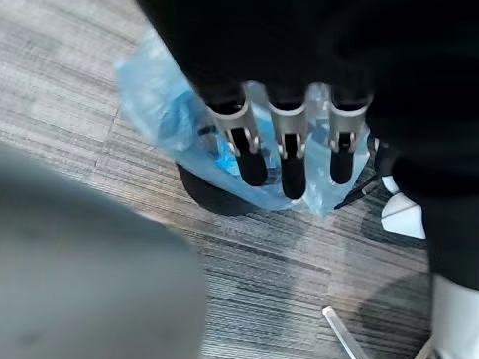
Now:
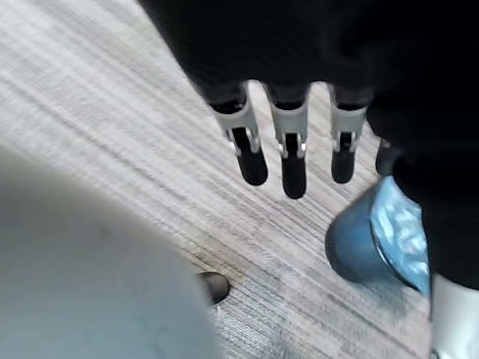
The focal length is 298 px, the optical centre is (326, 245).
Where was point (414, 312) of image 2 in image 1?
[311, 229]
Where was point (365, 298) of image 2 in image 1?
[251, 228]
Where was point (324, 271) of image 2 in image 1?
[192, 211]
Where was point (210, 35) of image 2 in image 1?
on the gripper
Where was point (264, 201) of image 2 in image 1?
[82, 150]
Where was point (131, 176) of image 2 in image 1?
out of view
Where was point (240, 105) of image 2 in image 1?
on the gripper
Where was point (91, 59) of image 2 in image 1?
out of view
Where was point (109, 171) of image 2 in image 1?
out of view
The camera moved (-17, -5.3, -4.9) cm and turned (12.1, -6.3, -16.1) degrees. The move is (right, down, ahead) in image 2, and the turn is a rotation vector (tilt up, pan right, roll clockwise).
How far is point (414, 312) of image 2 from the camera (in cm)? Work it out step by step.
In image 1: (311, 229)
Lens distortion: small
Corrected for the turn = (311, 229) rotated by (-12.1, 6.3, 16.1) degrees = (340, 293)
Shift in x = 340 − 414 = -74 px
Pixels from centre = 340 − 326 = 14 px
Depth = (focal length × move right − pixels from centre × move ahead) ÷ shift = (298 × (-17) − 14 × (-4.9)) ÷ (-74) = (-5066 − (-68.6)) ÷ (-74) = -4997.4 ÷ (-74) = 67.5 cm
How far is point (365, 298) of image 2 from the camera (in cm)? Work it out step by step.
In image 1: (251, 228)
Lens distortion: small
Corrected for the turn = (251, 228) rotated by (-12.1, 6.3, 16.1) degrees = (283, 275)
Shift in x = 283 − 365 = -82 px
Pixels from centre = 283 − 326 = -43 px
Depth = (focal length × move right − pixels from centre × move ahead) ÷ shift = (298 × (-17) − (-43) × (-4.9)) ÷ (-82) = (-5066 − 210.7) ÷ (-82) = -5276.7 ÷ (-82) = 64.3 cm
